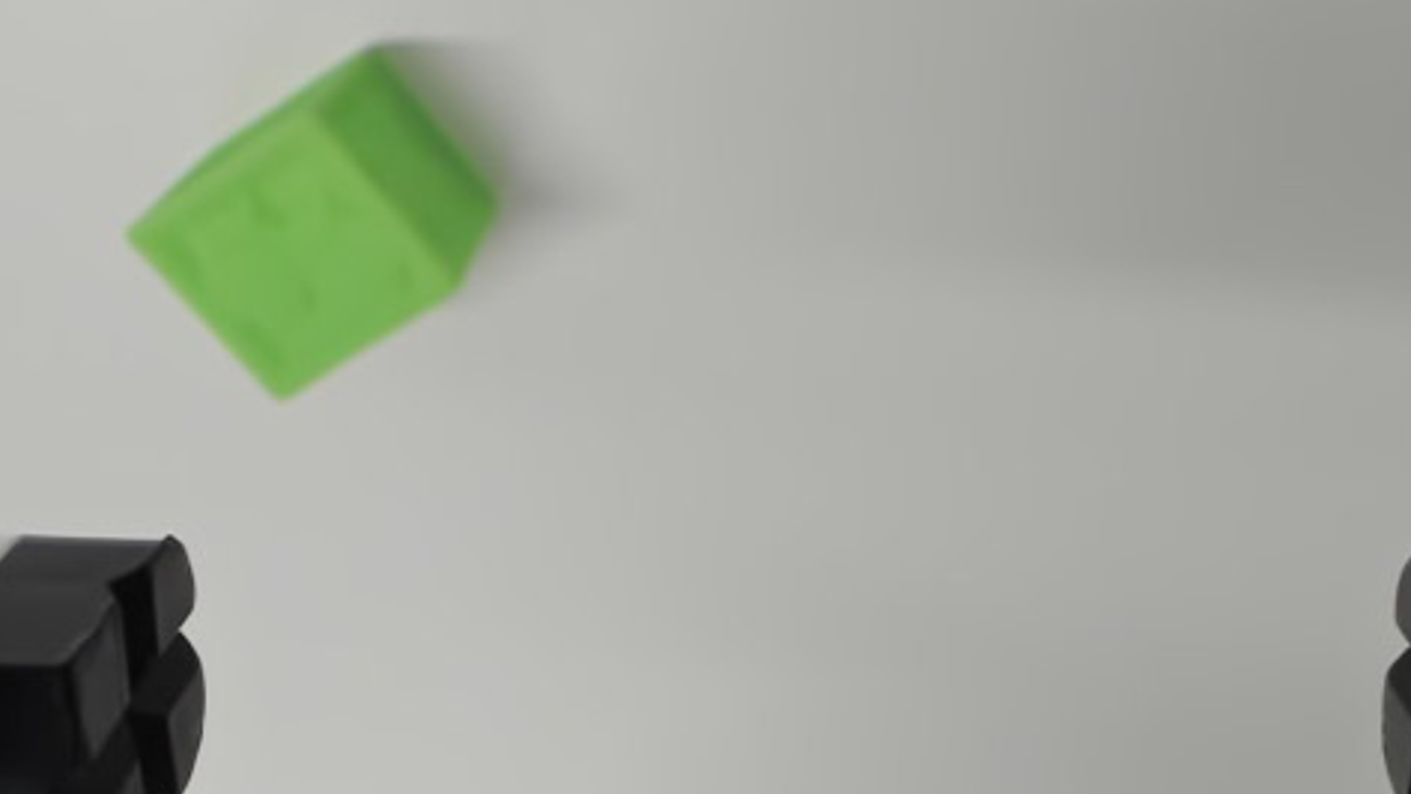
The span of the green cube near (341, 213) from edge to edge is 7.2 centimeters.
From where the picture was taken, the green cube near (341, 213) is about 34.5 centimeters away.
